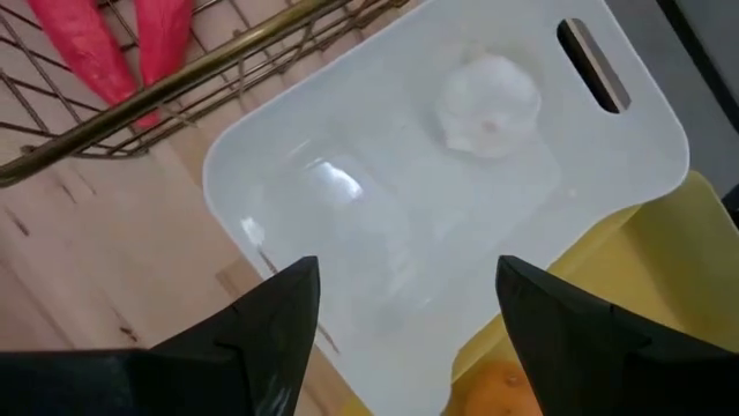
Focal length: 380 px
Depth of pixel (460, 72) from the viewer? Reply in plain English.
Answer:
8.0 inches, roughly.
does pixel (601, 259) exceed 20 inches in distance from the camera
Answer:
no
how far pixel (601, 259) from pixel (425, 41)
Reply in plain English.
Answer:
Just about 7.5 inches.
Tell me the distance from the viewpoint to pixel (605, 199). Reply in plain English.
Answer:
Around 7.8 inches.
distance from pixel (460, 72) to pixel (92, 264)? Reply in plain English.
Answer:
They're about 8.7 inches apart.
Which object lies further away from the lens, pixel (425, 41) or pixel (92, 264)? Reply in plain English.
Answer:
Farther: pixel (425, 41)
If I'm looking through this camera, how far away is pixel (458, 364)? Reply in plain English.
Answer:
Roughly 6.8 inches from the viewpoint.
